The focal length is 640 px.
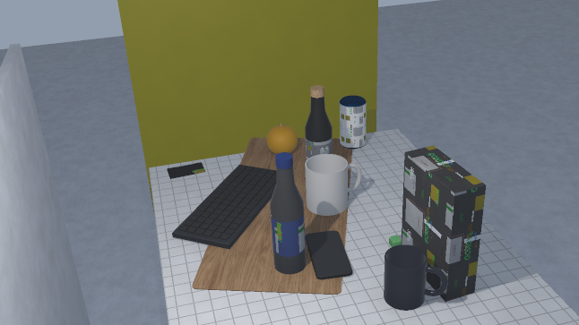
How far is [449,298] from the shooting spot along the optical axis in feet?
3.619

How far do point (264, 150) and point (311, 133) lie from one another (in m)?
0.259

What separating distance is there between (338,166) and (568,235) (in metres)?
1.726

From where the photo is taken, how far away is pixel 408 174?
113.3 cm

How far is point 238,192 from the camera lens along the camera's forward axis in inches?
56.01

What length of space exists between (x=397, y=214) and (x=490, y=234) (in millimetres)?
193

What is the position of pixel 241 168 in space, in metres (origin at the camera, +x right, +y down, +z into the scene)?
(-0.113, 0.015, 1.519)

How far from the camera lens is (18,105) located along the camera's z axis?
1.272 metres

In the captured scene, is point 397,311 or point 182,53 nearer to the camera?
point 397,311

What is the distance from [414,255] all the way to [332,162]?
346mm

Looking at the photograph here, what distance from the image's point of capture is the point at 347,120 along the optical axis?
1580 millimetres

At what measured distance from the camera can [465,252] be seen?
1.067 m

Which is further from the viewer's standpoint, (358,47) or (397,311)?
(358,47)

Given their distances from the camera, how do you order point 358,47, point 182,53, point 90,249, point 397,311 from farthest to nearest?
point 90,249 > point 358,47 > point 182,53 > point 397,311

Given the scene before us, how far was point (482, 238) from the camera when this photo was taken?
1260 millimetres

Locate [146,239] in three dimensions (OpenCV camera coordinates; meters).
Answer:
(-0.625, 0.337, 2.836)

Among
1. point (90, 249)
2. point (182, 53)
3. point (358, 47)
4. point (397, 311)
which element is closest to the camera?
point (397, 311)

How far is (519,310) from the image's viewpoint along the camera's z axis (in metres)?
1.077

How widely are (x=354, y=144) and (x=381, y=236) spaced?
1.243ft

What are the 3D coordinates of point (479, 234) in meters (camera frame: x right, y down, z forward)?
(0.314, 0.119, 1.060)

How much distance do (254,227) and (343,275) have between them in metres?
0.243

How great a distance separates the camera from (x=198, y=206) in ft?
4.552
